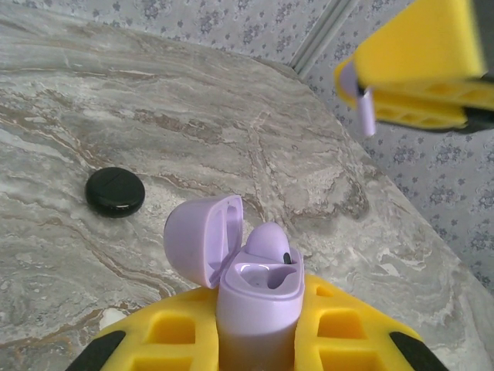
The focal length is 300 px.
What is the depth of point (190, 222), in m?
0.070
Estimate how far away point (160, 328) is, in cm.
6.7
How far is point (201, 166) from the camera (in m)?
0.362
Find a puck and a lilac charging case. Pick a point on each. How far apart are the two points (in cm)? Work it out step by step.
Puck: at (115, 190), depth ≈ 25.7 cm
Lilac charging case: at (258, 309), depth ≈ 6.3 cm
Gap in the image plane ≈ 11.9 cm
Depth gap = 25.7 − 6.3 = 19.4 cm
Distance = √(gap in the image plane² + depth gap²) = √(11.9² + 19.4²) = 22.8 cm
